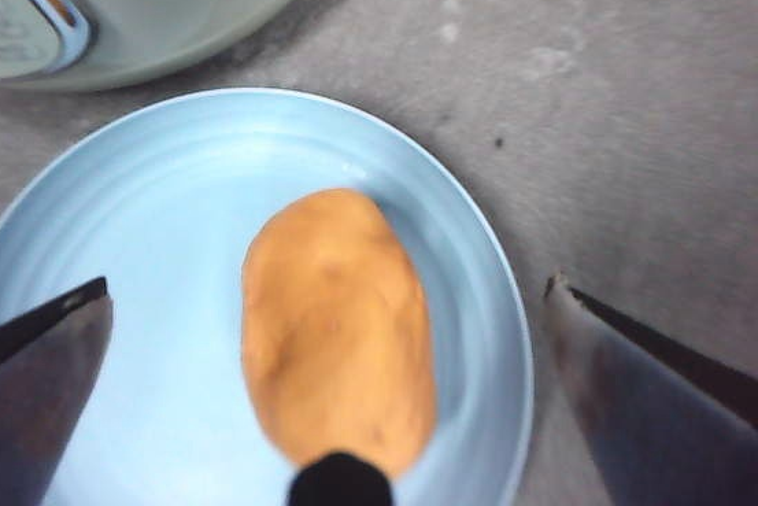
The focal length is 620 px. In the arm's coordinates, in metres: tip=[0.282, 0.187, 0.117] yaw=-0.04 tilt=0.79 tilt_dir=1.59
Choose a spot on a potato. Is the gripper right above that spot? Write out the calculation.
Potato: pixel (339, 329)
Spot straight below the gripper: (337, 330)
Offset right in the image ≈ 0.000 m
Offset up in the image ≈ 0.000 m
Image right, in the arm's axes = (cos(yaw), sin(yaw)) = (cos(-0.04), sin(-0.04)) = (0.999, -0.040)
Image up, in the arm's axes = (-sin(yaw), cos(yaw)) = (0.040, 0.999)
Move = offset right × image right + offset up × image up = 0.000 × (0.999, -0.040) + 0.000 × (0.040, 0.999) = (0.000, 0.000) m
New position = tip + move = (0.282, 0.187) + (0.000, 0.000) = (0.282, 0.187) m
Length of the move = √(0.000² + 0.000²) = 0.000 m
Lined up (within 0.02 m)? 0.000 < 0.02, so yes
